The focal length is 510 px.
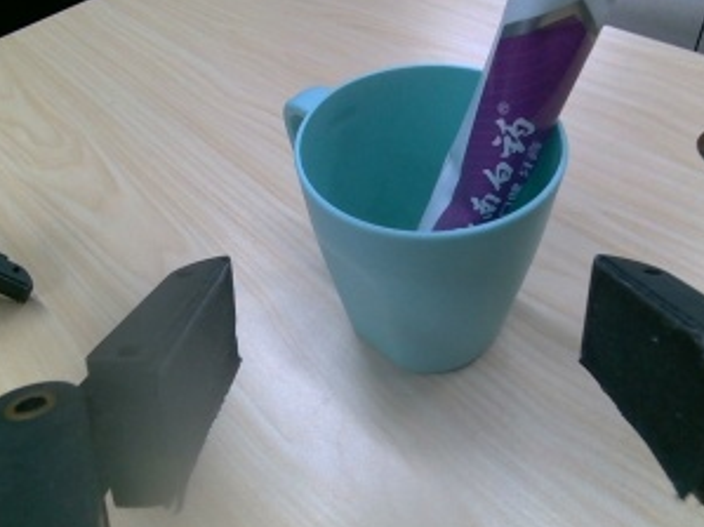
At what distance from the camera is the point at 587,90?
334 mm

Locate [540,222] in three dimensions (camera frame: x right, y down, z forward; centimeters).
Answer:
(5.7, -1.3, 15.4)

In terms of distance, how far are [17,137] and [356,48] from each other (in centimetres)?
25.9

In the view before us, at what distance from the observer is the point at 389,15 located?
426 mm

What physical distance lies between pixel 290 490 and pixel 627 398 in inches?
5.79

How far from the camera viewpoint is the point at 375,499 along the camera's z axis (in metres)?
0.193

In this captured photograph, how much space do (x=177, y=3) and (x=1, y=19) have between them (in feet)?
2.529

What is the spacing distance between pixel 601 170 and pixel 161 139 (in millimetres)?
281

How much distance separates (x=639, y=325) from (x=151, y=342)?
0.074 metres

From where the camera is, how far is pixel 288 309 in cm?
25.1

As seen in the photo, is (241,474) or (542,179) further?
(241,474)

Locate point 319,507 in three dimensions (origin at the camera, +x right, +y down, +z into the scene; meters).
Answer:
(-0.012, 0.092, 0.194)

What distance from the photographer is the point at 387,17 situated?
42.4 centimetres

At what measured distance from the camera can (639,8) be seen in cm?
134.8

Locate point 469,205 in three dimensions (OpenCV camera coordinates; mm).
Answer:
(40, -20, 173)

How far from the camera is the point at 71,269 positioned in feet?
0.934

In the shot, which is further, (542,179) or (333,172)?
(333,172)

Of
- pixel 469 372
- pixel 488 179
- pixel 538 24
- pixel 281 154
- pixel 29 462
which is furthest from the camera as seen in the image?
pixel 281 154

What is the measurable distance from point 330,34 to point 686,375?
407 mm

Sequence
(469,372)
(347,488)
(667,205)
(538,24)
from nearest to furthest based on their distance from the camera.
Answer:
(538,24)
(347,488)
(469,372)
(667,205)

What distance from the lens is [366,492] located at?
195mm

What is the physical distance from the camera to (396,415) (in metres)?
0.212

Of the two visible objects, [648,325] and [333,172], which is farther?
[333,172]
